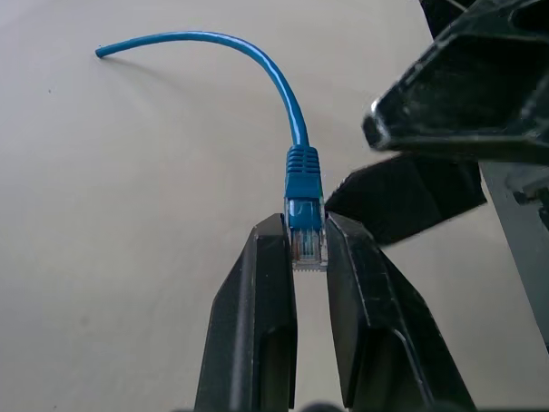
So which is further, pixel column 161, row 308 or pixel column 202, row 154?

pixel column 202, row 154

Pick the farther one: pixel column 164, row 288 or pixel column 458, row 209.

pixel column 164, row 288

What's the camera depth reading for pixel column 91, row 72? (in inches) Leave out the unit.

8.7

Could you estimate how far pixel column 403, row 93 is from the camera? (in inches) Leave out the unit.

3.0

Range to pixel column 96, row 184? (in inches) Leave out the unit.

6.5

